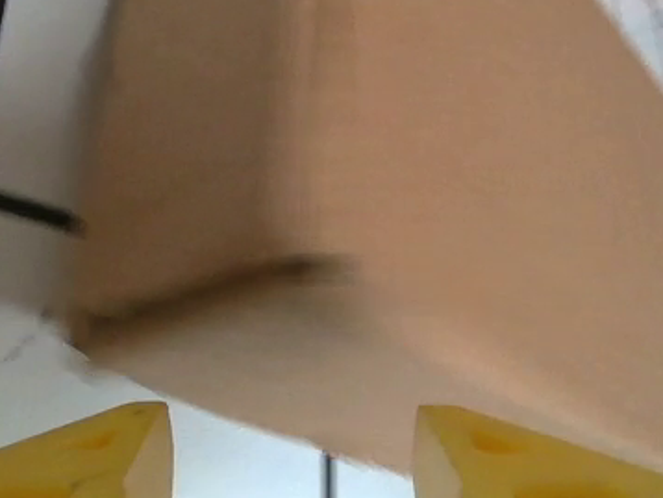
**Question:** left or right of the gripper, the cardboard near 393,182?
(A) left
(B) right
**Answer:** B

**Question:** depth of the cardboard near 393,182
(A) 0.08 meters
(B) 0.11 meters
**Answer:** B

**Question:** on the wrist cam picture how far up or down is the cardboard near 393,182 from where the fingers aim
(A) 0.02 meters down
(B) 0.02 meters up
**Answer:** B

